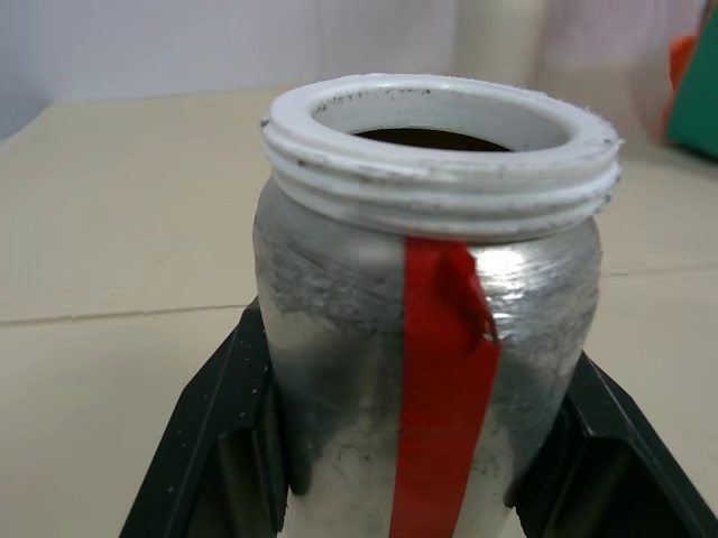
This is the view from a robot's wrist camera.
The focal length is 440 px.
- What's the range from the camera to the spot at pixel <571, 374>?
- Approximately 0.061 m
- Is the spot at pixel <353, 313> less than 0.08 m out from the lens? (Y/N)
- Y
